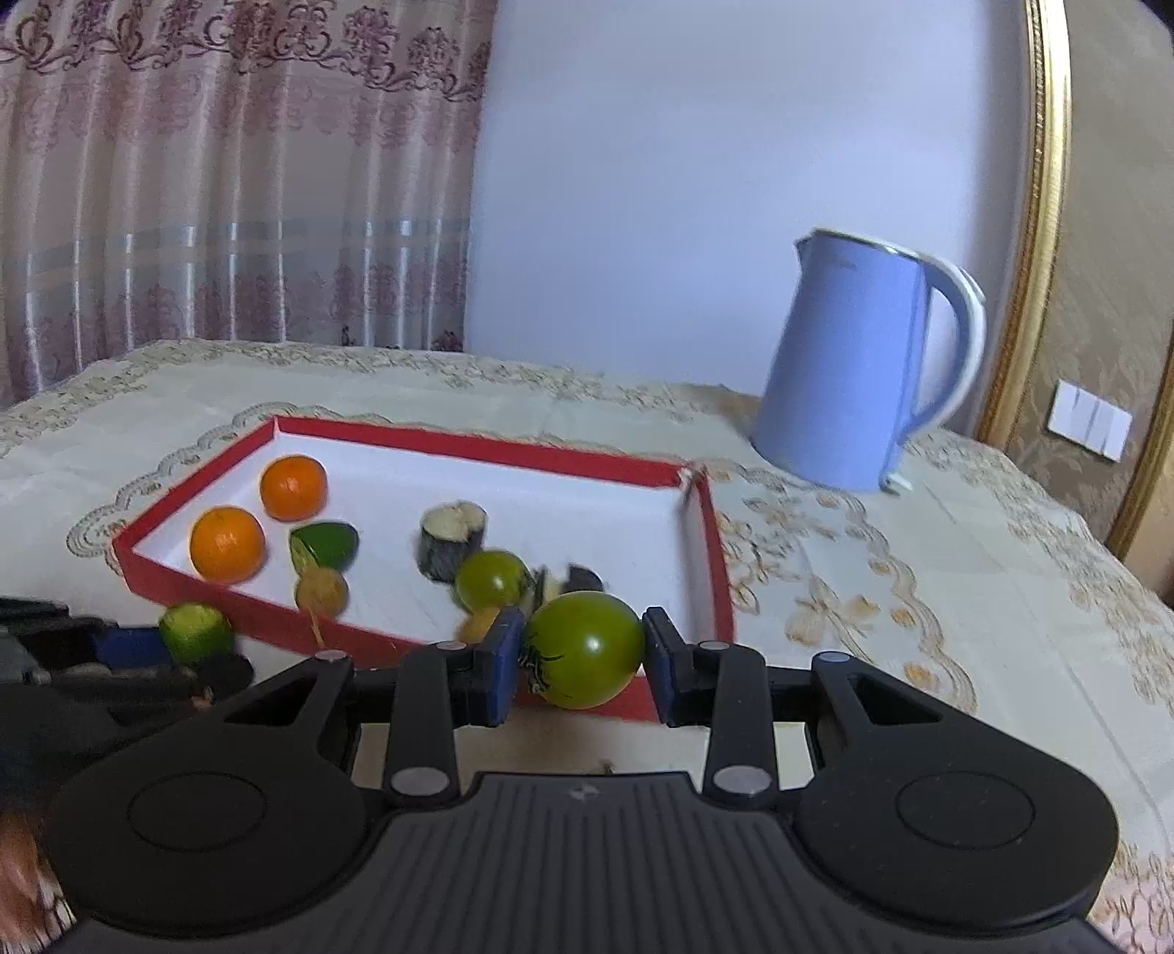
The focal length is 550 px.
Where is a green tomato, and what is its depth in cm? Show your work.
Pixel: (585, 641)
Endpoints: (582, 591), (582, 708)
Size in pixels = 708 − 591 = 117 px
Real size ≈ 2.9 cm
Distance from the camera = focal length × real size / size in pixels = 550 × 2.9 / 117 = 13.6 cm
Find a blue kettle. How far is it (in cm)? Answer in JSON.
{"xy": [837, 415], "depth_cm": 45.3}
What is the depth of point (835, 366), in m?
0.442
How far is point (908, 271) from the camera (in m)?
0.388
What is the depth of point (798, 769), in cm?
19.2
